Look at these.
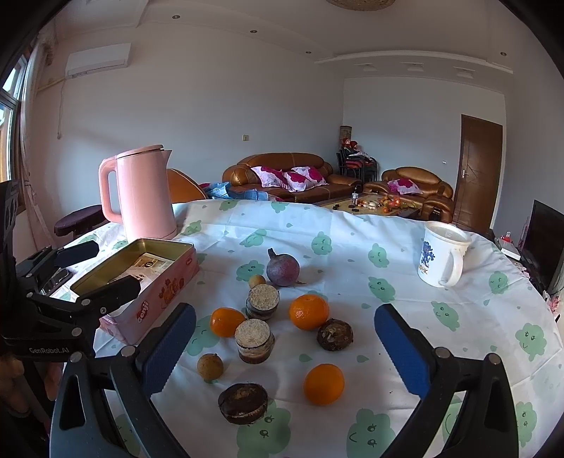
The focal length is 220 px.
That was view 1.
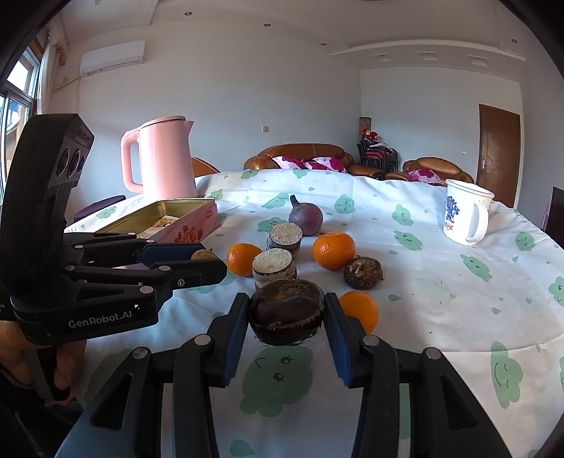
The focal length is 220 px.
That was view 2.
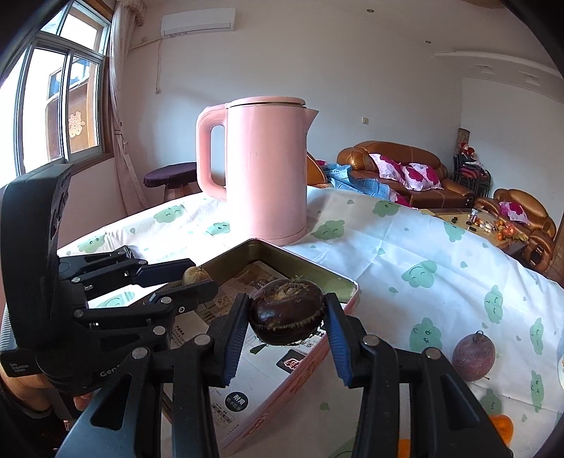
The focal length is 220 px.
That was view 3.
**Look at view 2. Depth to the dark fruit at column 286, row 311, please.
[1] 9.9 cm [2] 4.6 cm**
[1] 9.9 cm

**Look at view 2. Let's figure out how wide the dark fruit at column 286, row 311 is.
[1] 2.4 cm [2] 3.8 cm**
[2] 3.8 cm

